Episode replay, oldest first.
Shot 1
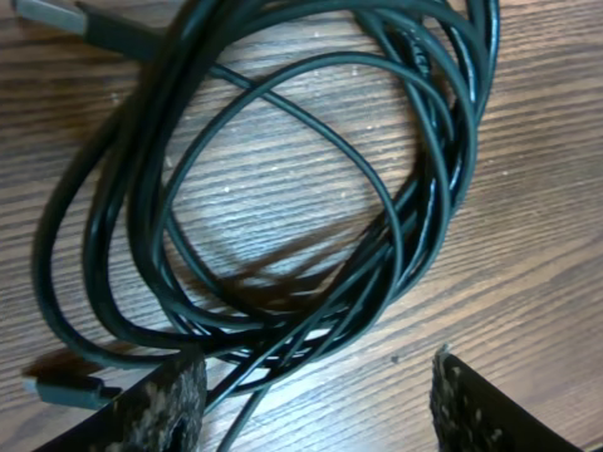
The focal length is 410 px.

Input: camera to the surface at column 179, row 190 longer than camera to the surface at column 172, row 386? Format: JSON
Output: {"answer": true}
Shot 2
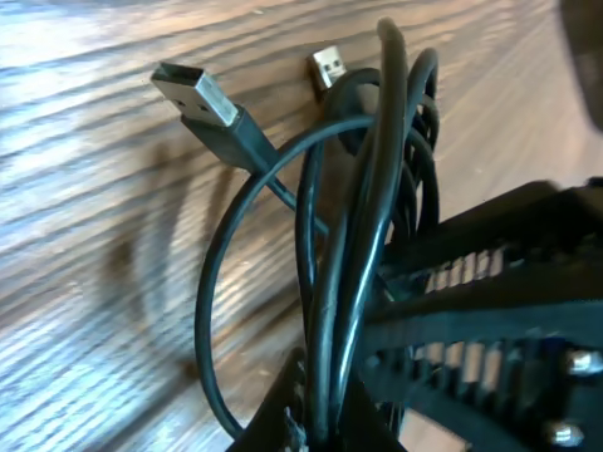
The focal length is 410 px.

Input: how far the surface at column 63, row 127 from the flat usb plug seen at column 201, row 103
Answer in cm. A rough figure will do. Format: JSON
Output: {"answer_cm": 4}
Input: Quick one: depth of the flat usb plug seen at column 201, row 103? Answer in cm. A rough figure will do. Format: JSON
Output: {"answer_cm": 9}
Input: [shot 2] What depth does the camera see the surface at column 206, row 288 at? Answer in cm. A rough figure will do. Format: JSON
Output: {"answer_cm": 11}
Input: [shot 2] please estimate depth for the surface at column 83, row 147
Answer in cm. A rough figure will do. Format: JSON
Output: {"answer_cm": 10}
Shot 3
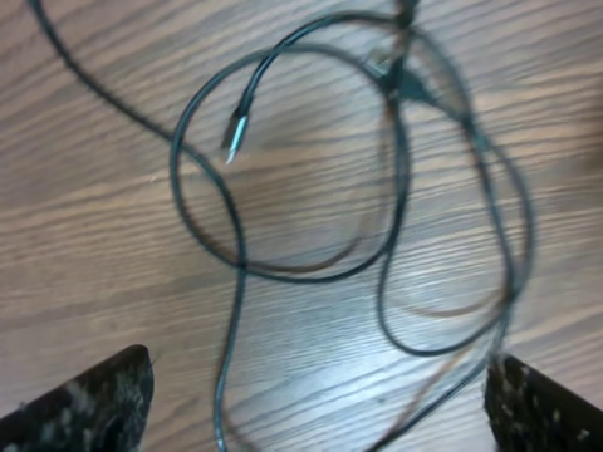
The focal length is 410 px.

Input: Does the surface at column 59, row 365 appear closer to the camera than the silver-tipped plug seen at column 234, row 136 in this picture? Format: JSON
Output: {"answer": false}
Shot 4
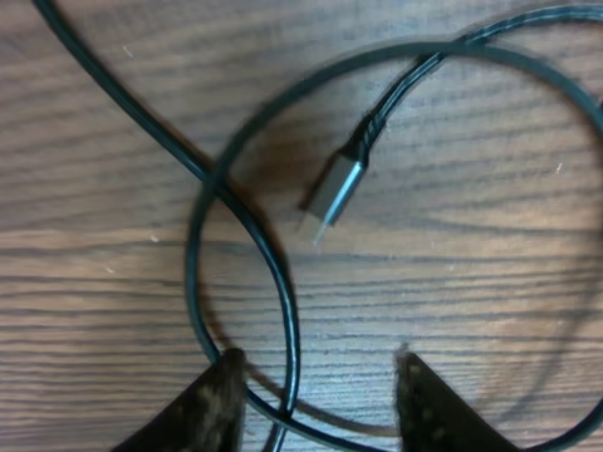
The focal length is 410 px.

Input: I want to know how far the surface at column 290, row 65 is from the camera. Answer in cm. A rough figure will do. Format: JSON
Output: {"answer_cm": 13}
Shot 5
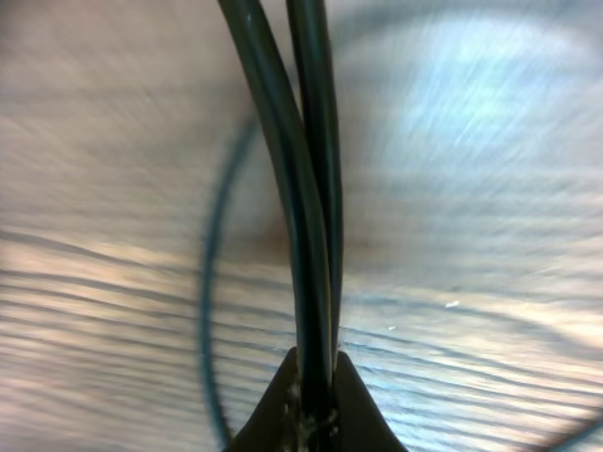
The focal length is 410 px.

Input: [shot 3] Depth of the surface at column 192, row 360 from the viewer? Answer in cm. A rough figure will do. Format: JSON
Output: {"answer_cm": 30}
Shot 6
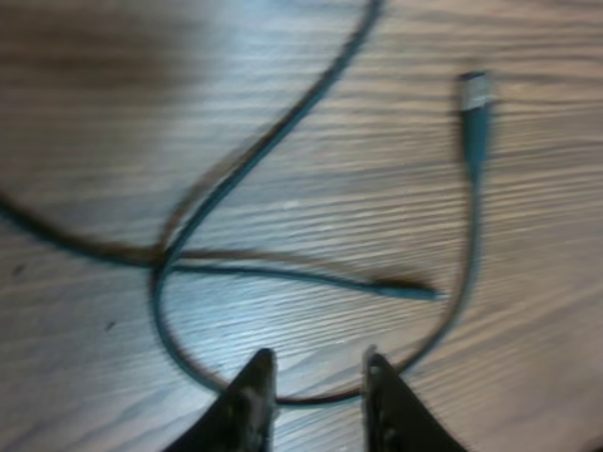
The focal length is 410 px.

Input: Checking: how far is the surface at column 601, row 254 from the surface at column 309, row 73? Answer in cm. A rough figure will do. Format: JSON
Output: {"answer_cm": 21}
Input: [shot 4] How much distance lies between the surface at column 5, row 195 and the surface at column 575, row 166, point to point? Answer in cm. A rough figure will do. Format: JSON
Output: {"answer_cm": 19}
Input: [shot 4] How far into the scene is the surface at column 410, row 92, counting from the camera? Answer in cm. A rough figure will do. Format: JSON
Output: {"answer_cm": 13}
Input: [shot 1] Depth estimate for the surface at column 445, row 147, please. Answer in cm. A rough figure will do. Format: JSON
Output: {"answer_cm": 14}
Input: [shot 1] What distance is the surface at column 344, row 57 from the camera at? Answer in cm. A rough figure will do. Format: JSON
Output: {"answer_cm": 12}
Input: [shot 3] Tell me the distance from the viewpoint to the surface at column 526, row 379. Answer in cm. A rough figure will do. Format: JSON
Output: {"answer_cm": 8}
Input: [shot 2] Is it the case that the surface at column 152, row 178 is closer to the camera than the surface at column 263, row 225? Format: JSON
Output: {"answer": true}
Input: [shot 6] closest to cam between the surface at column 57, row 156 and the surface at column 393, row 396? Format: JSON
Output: {"answer": "surface at column 393, row 396"}
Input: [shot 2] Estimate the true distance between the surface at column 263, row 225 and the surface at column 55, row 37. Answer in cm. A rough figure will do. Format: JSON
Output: {"answer_cm": 8}
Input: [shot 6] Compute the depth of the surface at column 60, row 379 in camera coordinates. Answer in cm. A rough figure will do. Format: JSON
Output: {"answer_cm": 17}
